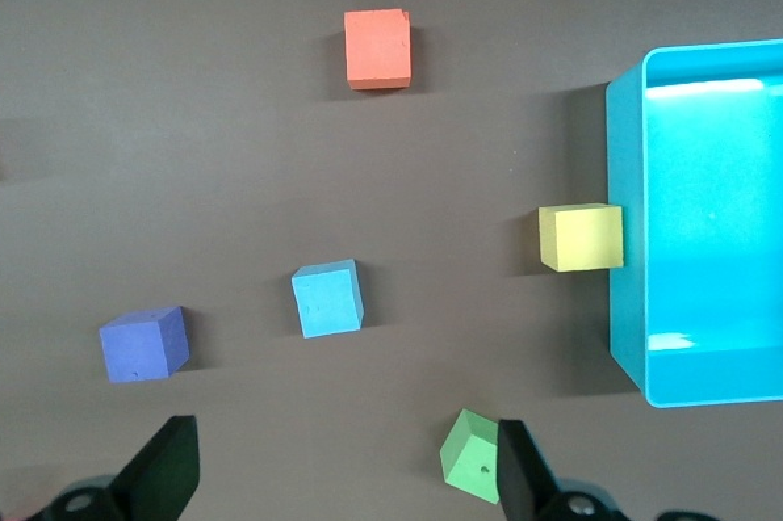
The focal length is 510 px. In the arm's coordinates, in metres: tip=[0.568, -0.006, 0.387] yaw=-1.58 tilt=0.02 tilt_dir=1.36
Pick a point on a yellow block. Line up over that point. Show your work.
Yellow block: at (580, 234)
Where the gripper would land: (380, 261)
Gap right in the picture ≈ 0.192 m
Gap up in the picture ≈ 0.032 m
Picture right, in the arm's axes = (cos(yaw), sin(yaw)) = (cos(-1.58), sin(-1.58)) = (-0.009, -1.000)
Picture up, in the arm's axes = (-sin(yaw), cos(yaw)) = (1.000, -0.009)
Move = gap right · picture right + gap up · picture up = 0.192 · (-0.009, -1.000) + 0.032 · (1.000, -0.009) = (0.030, -0.192) m
New position = tip + move = (0.568, -0.006) + (0.030, -0.192) = (0.598, -0.198) m
Length of the move = √(0.030² + (-0.192)²) = 0.194 m
Lined up before the move (within 0.02 m)? 0.194 ≥ 0.02, so no
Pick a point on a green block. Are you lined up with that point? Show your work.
Green block: at (468, 450)
Where the gripper would land: (380, 261)
Gap right in the picture ≈ 0.088 m
Gap up in the picture ≈ -0.191 m
Picture right, in the arm's axes = (cos(yaw), sin(yaw)) = (cos(-1.58), sin(-1.58)) = (-0.009, -1.000)
Picture up, in the arm's axes = (-sin(yaw), cos(yaw)) = (1.000, -0.009)
Move = gap right · picture right + gap up · picture up = 0.088 · (-0.009, -1.000) + (-0.191) · (1.000, -0.009) = (-0.192, -0.086) m
New position = tip + move = (0.568, -0.006) + (-0.192, -0.086) = (0.376, -0.092) m
Length of the move = √((-0.192)² + (-0.086)²) = 0.210 m
Lined up (within 0.02 m)? 0.210 ≥ 0.02, so no
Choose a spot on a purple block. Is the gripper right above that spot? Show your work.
Purple block: at (143, 343)
Where the gripper would land: (380, 261)
Gap right in the picture ≈ -0.238 m
Gap up in the picture ≈ -0.072 m
Picture right, in the arm's axes = (cos(yaw), sin(yaw)) = (cos(-1.58), sin(-1.58)) = (-0.009, -1.000)
Picture up, in the arm's axes = (-sin(yaw), cos(yaw)) = (1.000, -0.009)
Move = gap right · picture right + gap up · picture up = -0.238 · (-0.009, -1.000) + (-0.072) · (1.000, -0.009) = (-0.070, 0.239) m
New position = tip + move = (0.568, -0.006) + (-0.070, 0.239) = (0.498, 0.233) m
Length of the move = √((-0.070)² + 0.239²) = 0.249 m
Lined up (within 0.02 m)? 0.249 ≥ 0.02, so no
